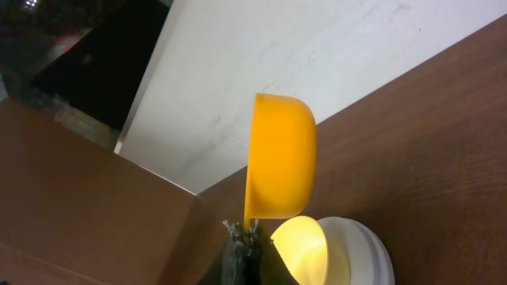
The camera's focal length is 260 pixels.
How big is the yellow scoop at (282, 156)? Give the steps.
True size ≈ 5.4 cm
Edge pixels: (276, 217), (288, 98)
Apparent size = √((288 - 276)² + (217 - 98)²) = 120 px
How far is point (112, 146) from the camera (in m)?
1.03
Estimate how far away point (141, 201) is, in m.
0.98
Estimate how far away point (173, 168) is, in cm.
97.4
